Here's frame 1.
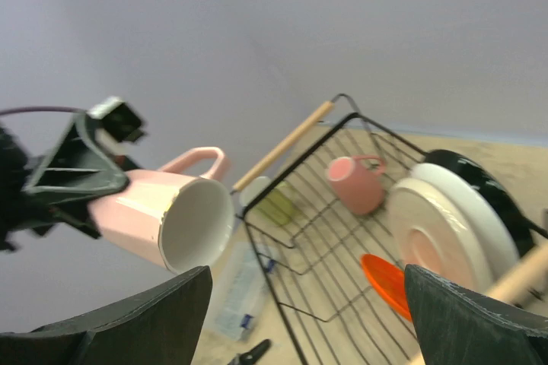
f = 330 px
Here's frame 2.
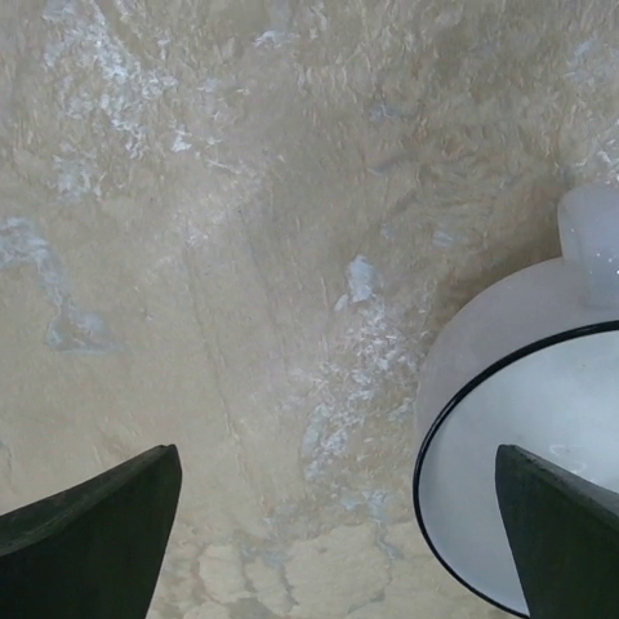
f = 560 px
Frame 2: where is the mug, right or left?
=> Right.
